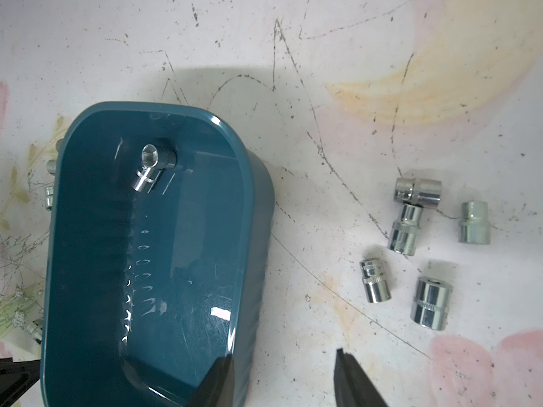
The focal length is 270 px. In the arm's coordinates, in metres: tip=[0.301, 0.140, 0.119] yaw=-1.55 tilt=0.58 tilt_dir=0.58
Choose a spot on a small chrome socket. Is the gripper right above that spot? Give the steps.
Small chrome socket: at (376, 284)
Spot straight below the gripper: (330, 295)
Offset right in the image ≈ 0.032 m
Offset up in the image ≈ 0.012 m
Image right, in the arm's axes = (cos(yaw), sin(yaw)) = (cos(-1.55), sin(-1.55)) = (0.021, -1.000)
Image up, in the arm's axes = (-sin(yaw), cos(yaw)) = (1.000, 0.021)
Move = offset right * image right + offset up * image up = 0.032 * (0.021, -1.000) + 0.012 * (1.000, 0.021) = (0.013, -0.032) m
New position = tip + move = (0.301, 0.140) + (0.013, -0.032) = (0.314, 0.108) m
Length of the move = sqrt(0.013^2 + (-0.032)^2) = 0.035 m
Lined up (within 0.02 m)? 0.035 >= 0.02, so no
